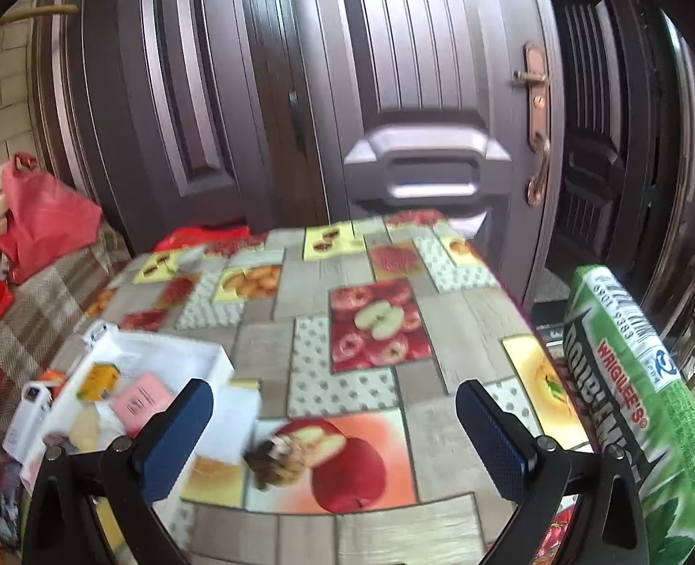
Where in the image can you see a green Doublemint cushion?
(640, 402)

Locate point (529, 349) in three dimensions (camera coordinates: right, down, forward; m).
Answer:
(0.220, 0.077, 0.295)

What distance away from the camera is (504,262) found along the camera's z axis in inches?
37.22

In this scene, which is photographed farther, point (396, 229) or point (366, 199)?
point (366, 199)

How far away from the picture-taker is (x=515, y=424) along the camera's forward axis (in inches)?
2.83

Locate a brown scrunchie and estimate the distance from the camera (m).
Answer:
(276, 457), 0.224 m

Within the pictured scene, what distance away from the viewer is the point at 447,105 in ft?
2.202

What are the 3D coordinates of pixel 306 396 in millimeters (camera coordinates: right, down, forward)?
(-44, 125, 301)

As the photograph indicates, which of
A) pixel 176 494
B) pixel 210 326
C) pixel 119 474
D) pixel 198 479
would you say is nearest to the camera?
pixel 119 474

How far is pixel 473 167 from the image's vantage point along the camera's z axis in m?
0.768

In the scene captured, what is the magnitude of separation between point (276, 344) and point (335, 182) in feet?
1.909

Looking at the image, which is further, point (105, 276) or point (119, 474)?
point (105, 276)

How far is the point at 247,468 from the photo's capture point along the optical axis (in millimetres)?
230

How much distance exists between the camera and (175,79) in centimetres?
59.8

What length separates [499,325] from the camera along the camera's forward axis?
13.12 inches

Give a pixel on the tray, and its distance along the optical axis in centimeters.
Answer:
(172, 343), 33.4 centimeters

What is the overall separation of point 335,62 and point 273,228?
54.4cm

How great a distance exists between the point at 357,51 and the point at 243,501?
3.026 ft

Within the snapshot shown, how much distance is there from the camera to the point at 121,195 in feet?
2.174

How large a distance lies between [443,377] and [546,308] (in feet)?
4.798
